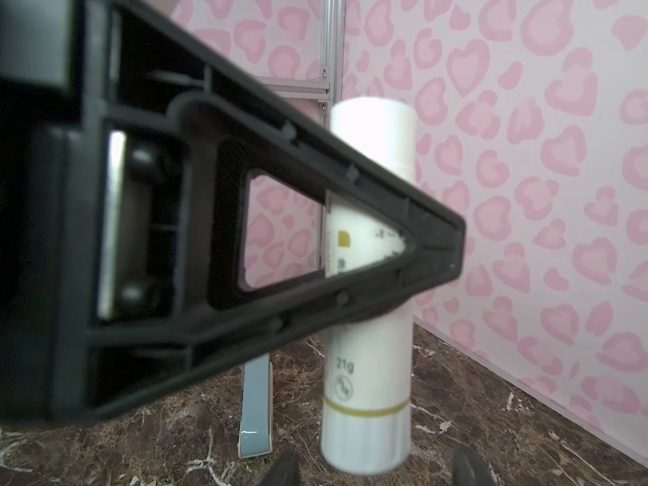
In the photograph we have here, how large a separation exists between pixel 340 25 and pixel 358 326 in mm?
734

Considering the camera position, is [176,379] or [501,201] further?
[501,201]

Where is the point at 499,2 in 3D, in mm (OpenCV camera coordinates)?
(260, -331, 454)

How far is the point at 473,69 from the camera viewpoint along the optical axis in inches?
19.69

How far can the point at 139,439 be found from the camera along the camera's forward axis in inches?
17.87

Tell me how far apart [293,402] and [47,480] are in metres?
0.280

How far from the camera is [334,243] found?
0.085 metres

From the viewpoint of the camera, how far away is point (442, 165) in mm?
574

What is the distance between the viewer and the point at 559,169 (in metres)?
0.430

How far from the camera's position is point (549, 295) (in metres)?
0.472

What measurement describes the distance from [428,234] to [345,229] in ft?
0.068

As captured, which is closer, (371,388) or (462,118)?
(371,388)

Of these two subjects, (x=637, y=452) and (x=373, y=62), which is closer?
(x=637, y=452)

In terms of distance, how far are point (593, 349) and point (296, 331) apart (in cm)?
57.7

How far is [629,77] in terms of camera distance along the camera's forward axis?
1.167 feet

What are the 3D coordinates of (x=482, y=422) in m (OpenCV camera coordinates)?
(0.243, 0.256, 0.453)

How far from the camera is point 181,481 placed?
1.327ft

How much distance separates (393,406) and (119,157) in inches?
2.95

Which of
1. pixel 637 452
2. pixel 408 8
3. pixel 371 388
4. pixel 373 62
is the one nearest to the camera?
pixel 371 388

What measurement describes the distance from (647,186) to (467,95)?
0.284 m

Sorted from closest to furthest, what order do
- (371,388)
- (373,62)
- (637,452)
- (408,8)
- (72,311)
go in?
(72,311) → (371,388) → (637,452) → (408,8) → (373,62)

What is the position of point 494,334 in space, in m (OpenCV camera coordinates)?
(0.322, 0.161, 0.560)

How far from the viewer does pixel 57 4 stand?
0.054m
